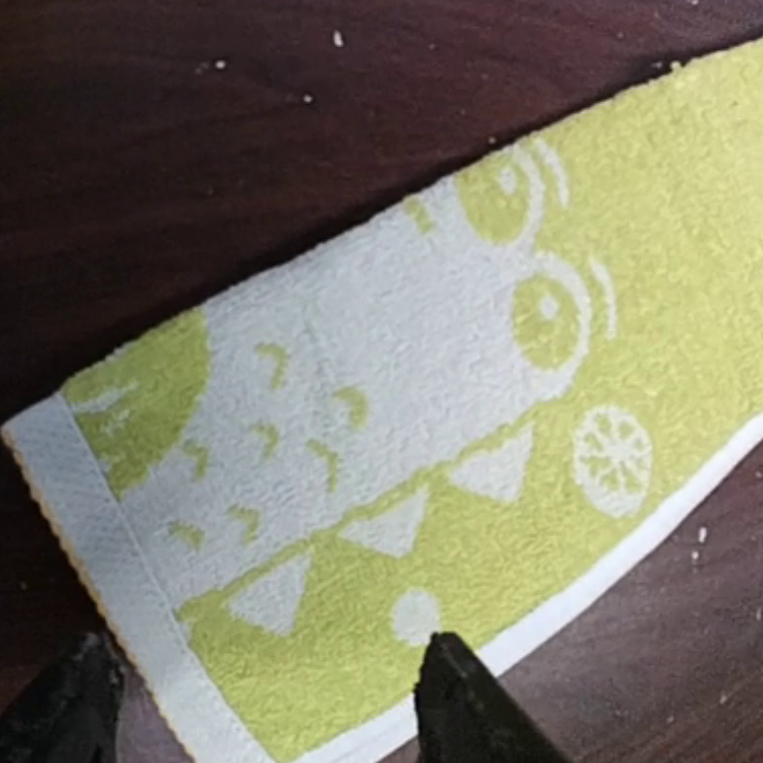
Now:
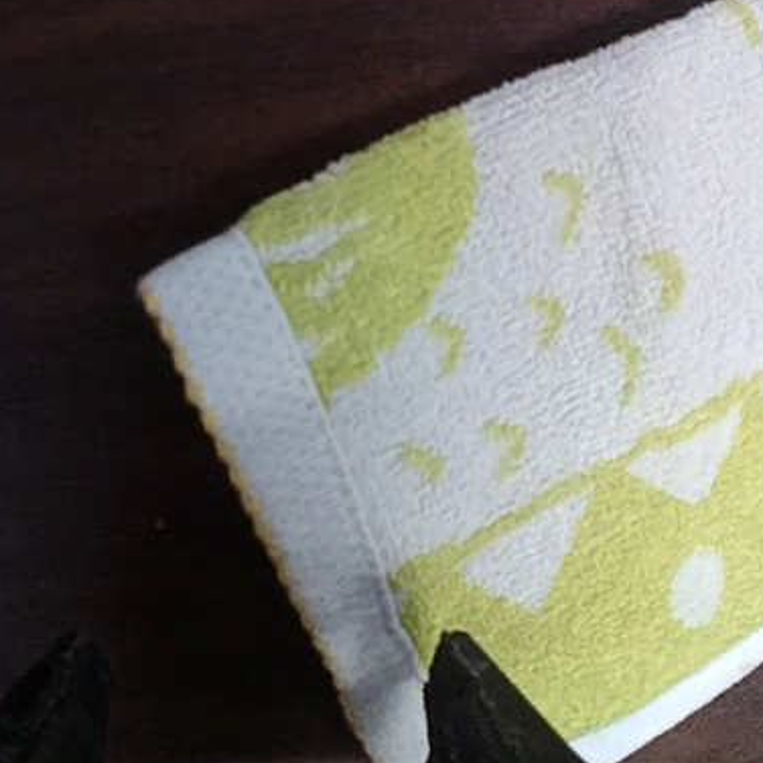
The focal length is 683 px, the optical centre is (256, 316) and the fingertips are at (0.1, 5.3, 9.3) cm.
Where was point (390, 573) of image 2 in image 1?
[175, 609]
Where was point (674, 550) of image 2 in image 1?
[388, 590]
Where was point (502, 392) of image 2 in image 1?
[238, 488]
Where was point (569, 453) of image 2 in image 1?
[292, 526]
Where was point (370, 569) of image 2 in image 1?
[160, 606]
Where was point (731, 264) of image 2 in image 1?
[407, 390]
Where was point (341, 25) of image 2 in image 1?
[126, 252]
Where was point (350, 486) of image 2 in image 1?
[138, 550]
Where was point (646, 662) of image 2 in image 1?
[380, 672]
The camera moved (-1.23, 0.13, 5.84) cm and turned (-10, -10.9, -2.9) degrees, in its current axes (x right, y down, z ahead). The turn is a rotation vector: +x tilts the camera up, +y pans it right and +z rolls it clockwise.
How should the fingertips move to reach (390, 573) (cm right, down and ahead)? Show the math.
Match in image 1: (175, 609)
Lens distortion: too large to triangulate
Depth ~ 9.8 cm
Right of the camera ~ 2.1 cm
Down from the camera ~ 3.9 cm
From the fingertips = (right, down, depth) - fingertips = (2.1, 3.9, 9.8) - (0.1, 5.3, 9.3) = (2.0, -1.4, 0.5) cm
Between the fingers? maybe
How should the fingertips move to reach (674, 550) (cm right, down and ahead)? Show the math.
Match in image 1: (388, 590)
Lens distortion: too large to triangulate
Depth ~ 9.8 cm
Right of the camera ~ 7.2 cm
Down from the camera ~ 4.0 cm
From the fingertips = (right, down, depth) - fingertips = (7.2, 4.0, 9.8) - (0.1, 5.3, 9.3) = (7.1, -1.3, 0.5) cm
Between the fingers? no
